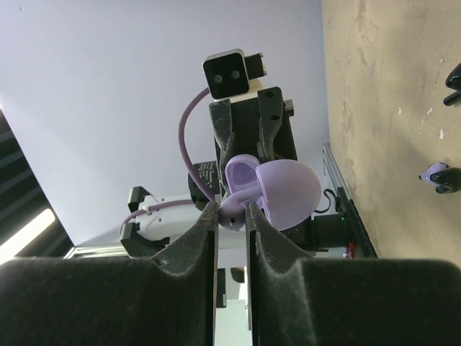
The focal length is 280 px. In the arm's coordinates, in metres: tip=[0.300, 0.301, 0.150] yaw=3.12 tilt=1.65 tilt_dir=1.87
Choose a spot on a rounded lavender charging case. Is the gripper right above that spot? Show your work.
Rounded lavender charging case: pixel (284, 187)
Where the gripper would land: (234, 206)
Error right in the picture: about -0.002 m
Error up in the picture: about -0.009 m, after correcting for the viewing angle (in raw pixels, the point is above the landing spot)
Picture right, in the arm's axes = (cos(yaw), sin(yaw)) = (cos(3.12), sin(3.12)) = (-1.000, 0.022)
Picture up, in the arm's axes = (-sin(yaw), cos(yaw)) = (-0.022, -1.000)
Move = error right * picture right + error up * picture up = -0.002 * (-1.000, 0.022) + (-0.009) * (-0.022, -1.000) = (0.002, 0.009) m
Goal = tip + move = (0.300, 0.301) + (0.002, 0.009) = (0.302, 0.310) m
Distance to move = sqrt(0.002^2 + 0.009^2) = 0.009 m
Lined up (within 0.02 m)? 0.009 < 0.02, so yes
